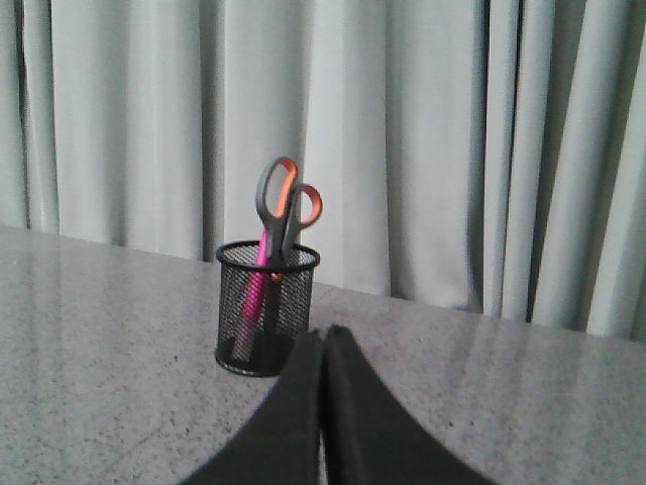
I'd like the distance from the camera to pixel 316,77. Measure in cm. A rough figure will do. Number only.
62
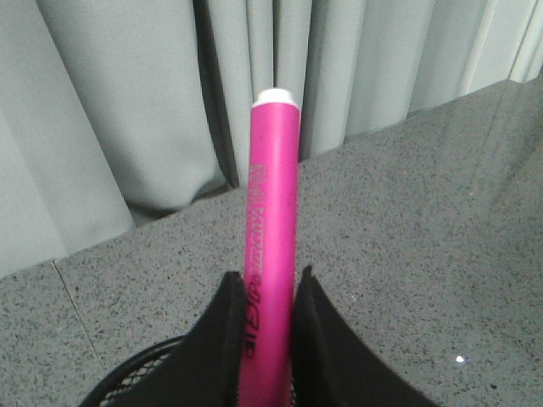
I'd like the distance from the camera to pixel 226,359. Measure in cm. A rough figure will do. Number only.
7
